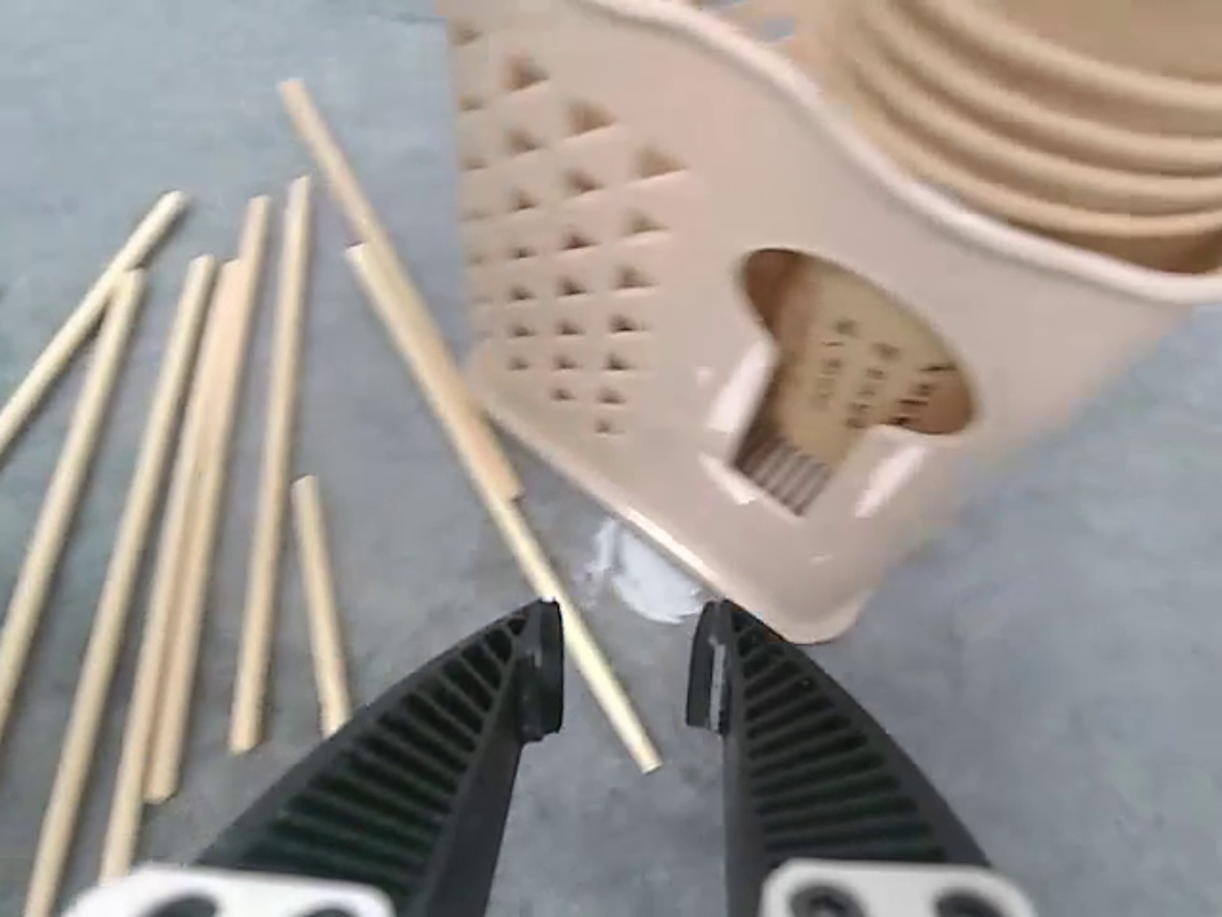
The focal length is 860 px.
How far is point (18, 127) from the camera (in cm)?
29.5
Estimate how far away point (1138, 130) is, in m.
0.10
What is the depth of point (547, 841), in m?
0.22
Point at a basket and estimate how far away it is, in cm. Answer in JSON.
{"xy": [631, 287], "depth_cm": 18.4}
